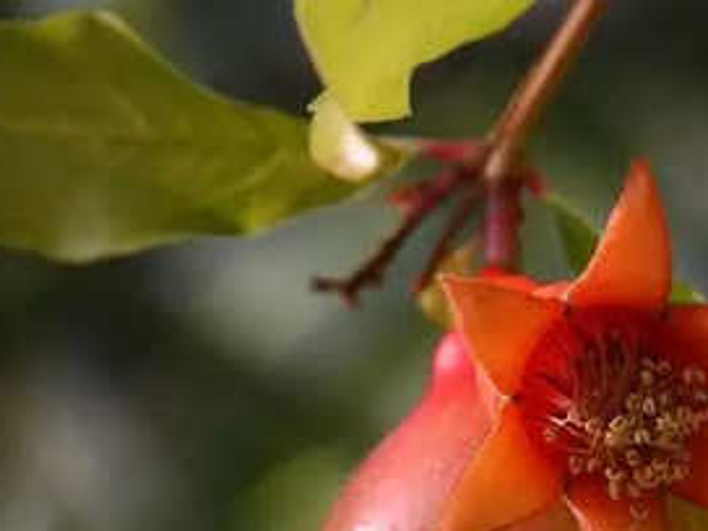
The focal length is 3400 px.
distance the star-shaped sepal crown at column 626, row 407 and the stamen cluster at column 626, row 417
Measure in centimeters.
Best guess: 0.1 cm.
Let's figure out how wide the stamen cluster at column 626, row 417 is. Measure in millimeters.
Something like 11 mm.
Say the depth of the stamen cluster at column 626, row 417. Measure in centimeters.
Maybe 22.8 cm.
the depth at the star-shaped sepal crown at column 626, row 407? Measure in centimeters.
22.8 cm from the camera.
